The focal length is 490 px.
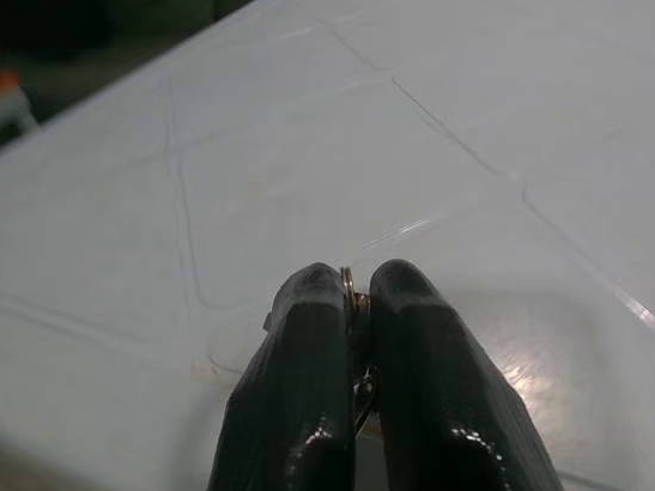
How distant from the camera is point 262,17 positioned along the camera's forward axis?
38.7 cm

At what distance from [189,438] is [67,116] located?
23.6 centimetres

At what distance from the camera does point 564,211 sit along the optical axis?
0.499ft

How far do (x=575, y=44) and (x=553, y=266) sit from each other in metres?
0.171

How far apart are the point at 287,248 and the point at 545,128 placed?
11.4cm

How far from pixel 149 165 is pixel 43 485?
140 mm

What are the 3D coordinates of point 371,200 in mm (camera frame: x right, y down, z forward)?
(16, -16, 173)

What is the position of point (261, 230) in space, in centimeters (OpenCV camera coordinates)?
(-2.3, -0.5, 17.0)

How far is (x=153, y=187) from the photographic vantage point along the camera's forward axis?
205mm

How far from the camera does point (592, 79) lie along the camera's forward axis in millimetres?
219

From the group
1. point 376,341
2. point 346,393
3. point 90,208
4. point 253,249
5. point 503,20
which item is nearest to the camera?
point 346,393

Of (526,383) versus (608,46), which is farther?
(608,46)

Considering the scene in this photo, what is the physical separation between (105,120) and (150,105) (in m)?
0.025

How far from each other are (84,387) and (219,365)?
3.8 cm

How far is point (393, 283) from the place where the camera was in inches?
3.65

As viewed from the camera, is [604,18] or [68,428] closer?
[68,428]

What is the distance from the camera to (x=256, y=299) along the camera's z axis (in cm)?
14.4

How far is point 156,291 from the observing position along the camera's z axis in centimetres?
15.4

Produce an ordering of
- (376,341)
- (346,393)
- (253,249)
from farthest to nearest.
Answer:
(253,249), (376,341), (346,393)

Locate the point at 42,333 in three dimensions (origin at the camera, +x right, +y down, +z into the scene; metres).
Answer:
(-0.088, 0.027, 0.148)

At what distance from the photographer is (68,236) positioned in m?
0.187

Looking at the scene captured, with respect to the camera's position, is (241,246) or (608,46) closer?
(241,246)

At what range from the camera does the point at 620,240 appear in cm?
13.9
